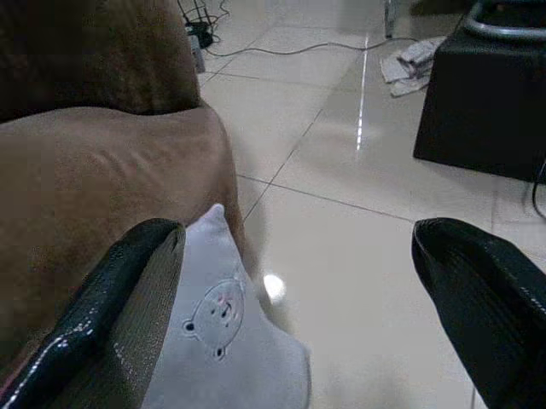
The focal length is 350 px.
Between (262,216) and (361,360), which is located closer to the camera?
(361,360)

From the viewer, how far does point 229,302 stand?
39.9 cm

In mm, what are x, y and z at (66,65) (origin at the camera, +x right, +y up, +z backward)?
(-344, 227, -580)

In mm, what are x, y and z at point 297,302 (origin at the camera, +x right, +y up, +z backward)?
(51, -210, -718)

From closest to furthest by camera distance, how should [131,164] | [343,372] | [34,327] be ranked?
[34,327] → [131,164] → [343,372]

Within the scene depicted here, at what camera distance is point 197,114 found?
1.963 feet

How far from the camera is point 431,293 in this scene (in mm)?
95

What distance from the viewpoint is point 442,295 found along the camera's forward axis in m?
0.09

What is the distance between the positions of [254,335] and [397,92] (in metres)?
0.99

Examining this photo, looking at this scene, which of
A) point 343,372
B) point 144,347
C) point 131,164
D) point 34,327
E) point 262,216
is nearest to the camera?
point 144,347

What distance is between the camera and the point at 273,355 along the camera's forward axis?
49.7cm

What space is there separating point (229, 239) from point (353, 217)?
0.48 m

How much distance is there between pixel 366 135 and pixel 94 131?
29.70 inches

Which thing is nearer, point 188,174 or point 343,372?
point 188,174

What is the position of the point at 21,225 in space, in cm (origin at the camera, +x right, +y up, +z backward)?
(-29.5, -2.9, -40.8)

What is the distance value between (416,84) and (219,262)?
1042 millimetres

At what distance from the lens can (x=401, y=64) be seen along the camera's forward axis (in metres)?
1.22

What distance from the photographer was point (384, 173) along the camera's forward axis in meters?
0.92

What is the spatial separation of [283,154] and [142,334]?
973mm

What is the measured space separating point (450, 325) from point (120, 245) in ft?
0.27

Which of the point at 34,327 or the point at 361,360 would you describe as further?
the point at 361,360

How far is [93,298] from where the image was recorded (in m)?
0.06

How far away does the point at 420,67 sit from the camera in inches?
45.23
